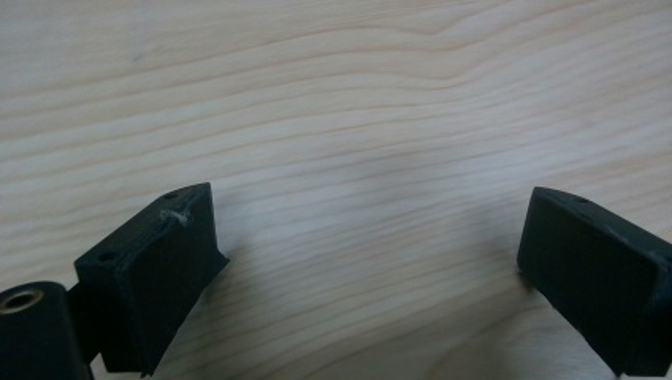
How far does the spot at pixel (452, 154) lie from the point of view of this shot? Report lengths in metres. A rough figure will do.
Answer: 0.12 metres.
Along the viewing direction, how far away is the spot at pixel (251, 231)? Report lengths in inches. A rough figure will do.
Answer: 4 inches.
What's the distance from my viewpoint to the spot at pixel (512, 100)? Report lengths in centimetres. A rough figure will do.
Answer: 13 centimetres.
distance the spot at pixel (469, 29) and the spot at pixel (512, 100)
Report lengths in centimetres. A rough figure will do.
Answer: 4 centimetres.
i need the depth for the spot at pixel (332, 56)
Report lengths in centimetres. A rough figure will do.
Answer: 14 centimetres.
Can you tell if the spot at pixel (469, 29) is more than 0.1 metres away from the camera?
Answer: Yes.
